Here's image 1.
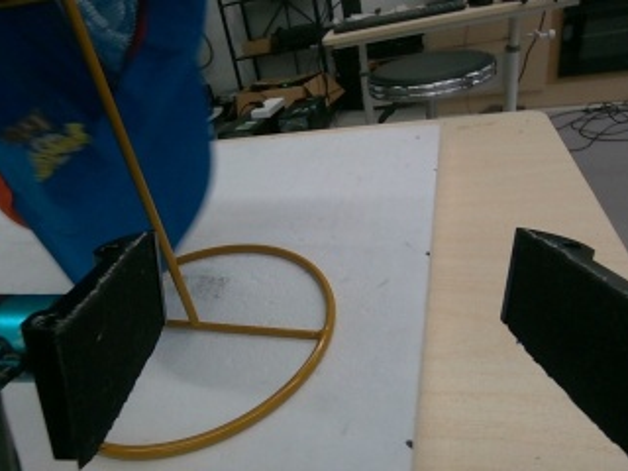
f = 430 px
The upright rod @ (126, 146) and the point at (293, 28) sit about 308.4 centimeters from each other.
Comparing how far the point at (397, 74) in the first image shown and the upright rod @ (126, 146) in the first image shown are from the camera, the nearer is the upright rod @ (126, 146) in the first image shown.
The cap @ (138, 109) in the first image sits 18.9 centimeters from the camera.
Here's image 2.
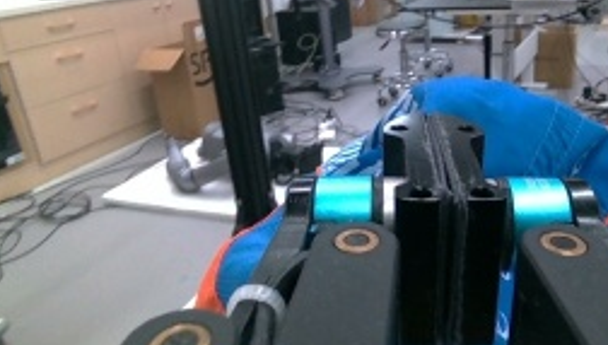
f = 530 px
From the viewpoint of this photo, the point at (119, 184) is 263.4 centimeters away.
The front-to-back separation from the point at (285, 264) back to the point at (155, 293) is 172.2 centimeters.
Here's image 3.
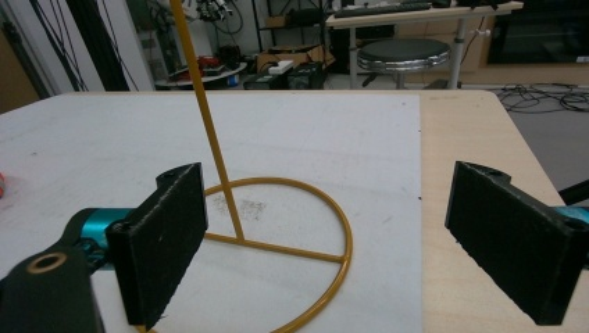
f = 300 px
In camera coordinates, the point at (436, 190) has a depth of 27.4 centimeters.
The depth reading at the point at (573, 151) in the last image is 137.6 centimeters.
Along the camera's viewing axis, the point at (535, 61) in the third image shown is 218.8 centimeters out.
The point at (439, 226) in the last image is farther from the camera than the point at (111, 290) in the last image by 3.9 centimeters.
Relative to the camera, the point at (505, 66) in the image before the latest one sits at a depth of 241.2 centimeters.
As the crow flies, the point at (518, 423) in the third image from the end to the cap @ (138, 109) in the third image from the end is 21.3 centimeters.
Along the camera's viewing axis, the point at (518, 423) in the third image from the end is 18.1 centimeters out.
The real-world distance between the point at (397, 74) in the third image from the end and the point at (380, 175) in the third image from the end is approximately 82.6 centimeters.
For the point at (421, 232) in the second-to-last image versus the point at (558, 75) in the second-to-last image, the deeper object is the point at (558, 75) in the second-to-last image.
